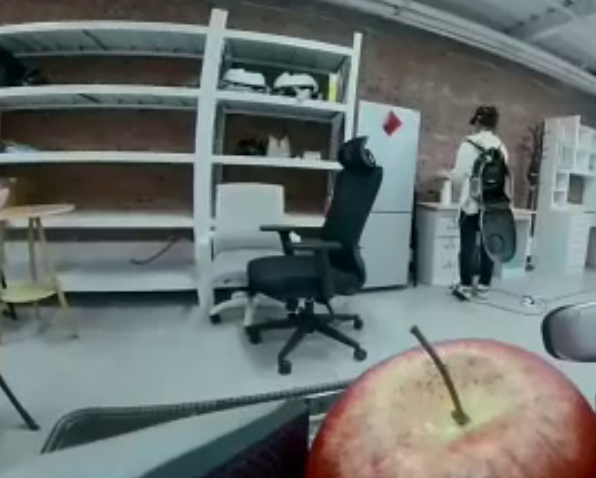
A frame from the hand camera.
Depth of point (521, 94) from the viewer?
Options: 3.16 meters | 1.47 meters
3.16 meters

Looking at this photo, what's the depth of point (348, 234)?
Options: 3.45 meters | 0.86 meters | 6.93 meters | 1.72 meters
1.72 meters

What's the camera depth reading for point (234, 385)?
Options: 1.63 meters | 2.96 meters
1.63 meters

